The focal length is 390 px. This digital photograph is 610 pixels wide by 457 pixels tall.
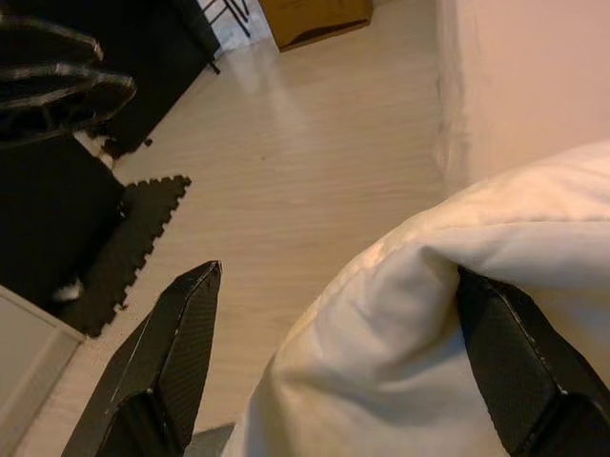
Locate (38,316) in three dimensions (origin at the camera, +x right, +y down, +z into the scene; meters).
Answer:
(-0.606, 0.209, 0.873)

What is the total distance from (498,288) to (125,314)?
1105mm

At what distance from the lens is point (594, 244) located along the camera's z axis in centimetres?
7.5

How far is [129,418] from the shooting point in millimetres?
65

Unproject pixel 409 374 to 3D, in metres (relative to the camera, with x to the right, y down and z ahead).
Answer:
(0.026, 0.037, 0.096)

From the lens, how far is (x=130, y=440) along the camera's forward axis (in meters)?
0.07

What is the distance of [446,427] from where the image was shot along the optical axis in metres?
0.10

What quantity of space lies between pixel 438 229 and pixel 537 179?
2.5 cm

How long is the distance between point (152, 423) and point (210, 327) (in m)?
0.03

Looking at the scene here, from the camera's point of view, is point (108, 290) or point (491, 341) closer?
point (491, 341)

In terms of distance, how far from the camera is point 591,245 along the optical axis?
75 mm

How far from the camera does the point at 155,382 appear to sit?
2.67 inches

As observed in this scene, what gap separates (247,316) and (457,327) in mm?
797

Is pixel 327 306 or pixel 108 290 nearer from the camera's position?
pixel 327 306

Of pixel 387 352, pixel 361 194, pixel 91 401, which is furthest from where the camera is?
pixel 361 194

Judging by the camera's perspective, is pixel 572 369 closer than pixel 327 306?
Yes

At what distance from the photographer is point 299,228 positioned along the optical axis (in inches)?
38.20

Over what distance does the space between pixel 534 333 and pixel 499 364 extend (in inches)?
0.40

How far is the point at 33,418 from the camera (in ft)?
2.83

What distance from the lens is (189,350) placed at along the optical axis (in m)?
0.08

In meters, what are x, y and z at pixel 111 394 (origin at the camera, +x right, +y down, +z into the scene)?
(-0.033, 0.029, 0.066)

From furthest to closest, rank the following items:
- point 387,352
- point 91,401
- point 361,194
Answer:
point 361,194, point 387,352, point 91,401
